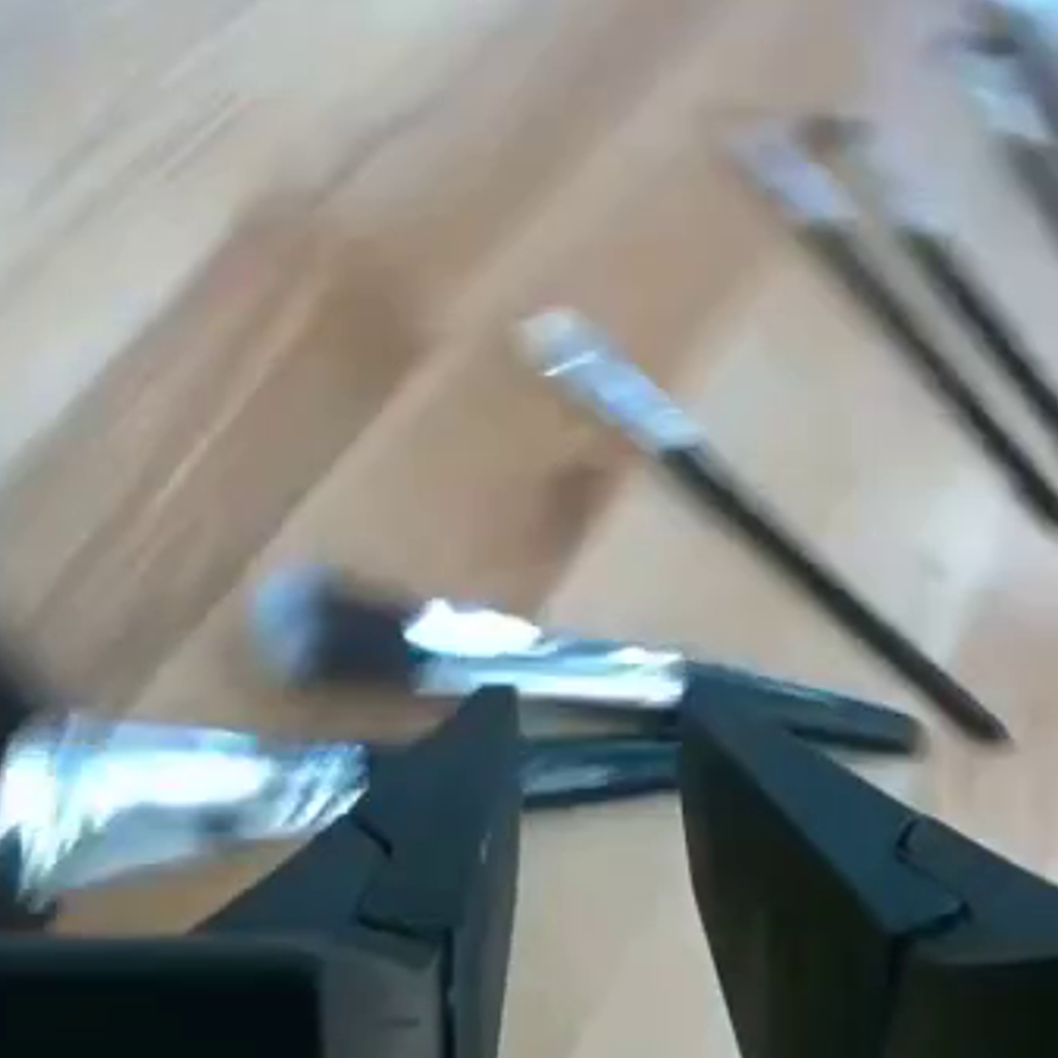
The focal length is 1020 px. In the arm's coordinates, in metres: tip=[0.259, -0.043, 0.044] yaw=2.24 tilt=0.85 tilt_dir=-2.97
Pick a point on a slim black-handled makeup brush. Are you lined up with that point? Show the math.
Slim black-handled makeup brush: at (580, 361)
Where the gripper would land if lowered vertically: (402, 806)
Gap right in the picture ≈ 0.032 m
Gap up in the picture ≈ 0.087 m
Picture right, in the arm's axes = (cos(yaw), sin(yaw)) = (cos(2.24), sin(2.24)) = (-0.620, 0.784)
Picture up, in the arm's axes = (-sin(yaw), cos(yaw)) = (-0.784, -0.620)
Move = gap right · picture right + gap up · picture up = 0.032 · (-0.620, 0.784) + 0.087 · (-0.784, -0.620) = (-0.088, -0.029) m
Target = tip + move = (0.259, -0.043) + (-0.088, -0.029) = (0.171, -0.072) m
Distance to move = √((-0.088)² + (-0.029)²) = 0.093 m
Lined up (within 0.02 m)? 0.093 ≥ 0.02, so no
